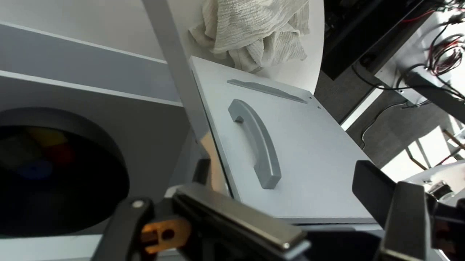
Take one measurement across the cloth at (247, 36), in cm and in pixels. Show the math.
Physical span: about 19.6 cm
Edges: (193, 36), (299, 36)
Span in the image = 299 - 193 = 106 px
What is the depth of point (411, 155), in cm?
235.4
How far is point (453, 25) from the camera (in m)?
1.341
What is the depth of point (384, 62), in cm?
140.5
